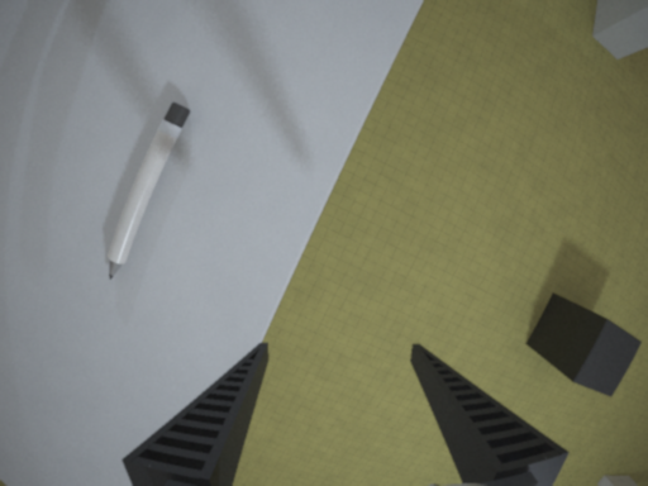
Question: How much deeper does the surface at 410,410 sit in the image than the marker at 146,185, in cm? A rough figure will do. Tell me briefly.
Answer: The surface at 410,410 sits 90 centimeters further back.

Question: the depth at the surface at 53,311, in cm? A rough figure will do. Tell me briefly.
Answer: 25 centimeters from the camera.

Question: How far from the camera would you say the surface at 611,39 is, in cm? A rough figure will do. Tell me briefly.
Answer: 84 centimeters.

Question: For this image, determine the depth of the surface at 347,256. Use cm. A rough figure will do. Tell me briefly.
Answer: The camera is 104 centimeters from the surface at 347,256.

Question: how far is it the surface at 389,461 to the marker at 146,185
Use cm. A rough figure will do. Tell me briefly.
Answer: I get 138 centimeters.

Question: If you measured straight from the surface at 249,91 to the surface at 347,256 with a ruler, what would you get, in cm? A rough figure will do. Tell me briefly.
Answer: 84 centimeters

